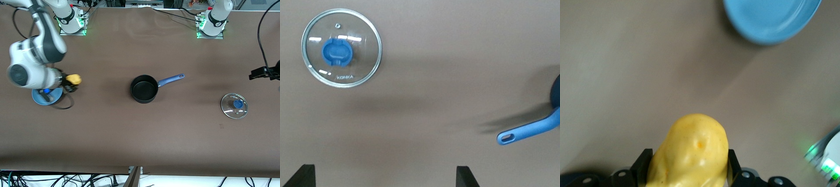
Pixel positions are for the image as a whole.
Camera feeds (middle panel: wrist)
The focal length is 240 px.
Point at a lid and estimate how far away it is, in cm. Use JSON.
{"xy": [342, 48], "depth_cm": 47.3}
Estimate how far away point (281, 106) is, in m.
0.552
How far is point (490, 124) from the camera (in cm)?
59.1
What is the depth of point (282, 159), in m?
0.588
